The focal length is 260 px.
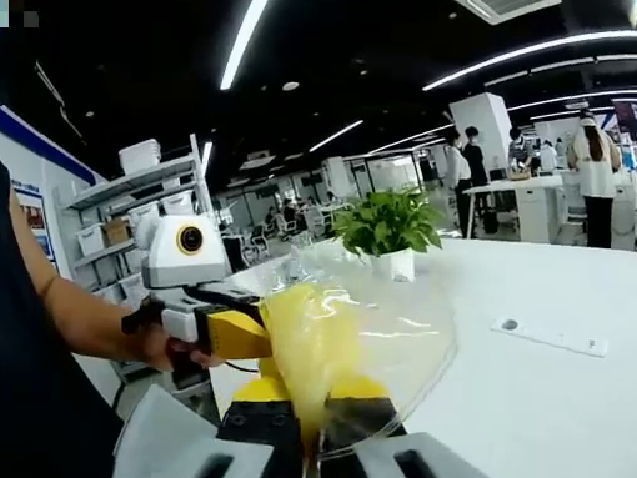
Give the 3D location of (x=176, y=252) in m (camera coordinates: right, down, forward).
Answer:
(-0.120, 0.010, 0.200)

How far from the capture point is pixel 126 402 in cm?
154.2

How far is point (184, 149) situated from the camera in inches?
155.22

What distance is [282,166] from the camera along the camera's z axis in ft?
18.290

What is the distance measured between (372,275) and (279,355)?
963mm

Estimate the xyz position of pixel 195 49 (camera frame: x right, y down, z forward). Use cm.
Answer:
(-115.4, -186.0, 184.1)

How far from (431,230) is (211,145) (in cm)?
455.1

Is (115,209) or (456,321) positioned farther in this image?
(115,209)

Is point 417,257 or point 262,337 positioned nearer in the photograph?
point 262,337

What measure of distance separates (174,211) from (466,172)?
11.636 feet

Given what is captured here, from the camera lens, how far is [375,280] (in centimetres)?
97.0

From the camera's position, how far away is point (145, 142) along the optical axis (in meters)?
2.074

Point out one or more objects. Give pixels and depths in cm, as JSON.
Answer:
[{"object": "bagged block", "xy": [309, 337], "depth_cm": 10.6}]

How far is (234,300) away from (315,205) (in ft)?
17.868

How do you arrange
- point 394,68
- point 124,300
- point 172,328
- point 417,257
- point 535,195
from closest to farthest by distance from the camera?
point 172,328, point 417,257, point 124,300, point 535,195, point 394,68

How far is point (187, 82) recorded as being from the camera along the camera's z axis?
236.7 cm

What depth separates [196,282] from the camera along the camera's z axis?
0.212 metres

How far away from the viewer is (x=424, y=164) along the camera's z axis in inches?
207.07
